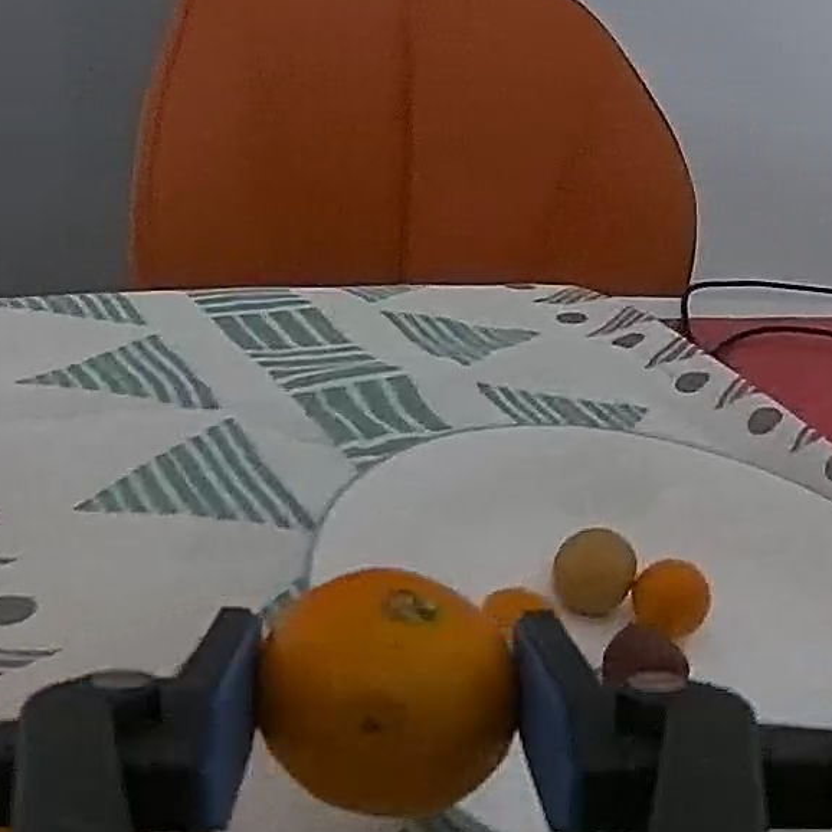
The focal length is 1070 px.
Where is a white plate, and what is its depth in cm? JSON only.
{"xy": [824, 612], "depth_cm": 31.8}
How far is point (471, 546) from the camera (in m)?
0.317
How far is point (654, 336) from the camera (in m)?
0.531
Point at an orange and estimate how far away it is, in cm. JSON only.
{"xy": [385, 677], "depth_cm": 12.9}
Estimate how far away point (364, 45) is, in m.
0.780
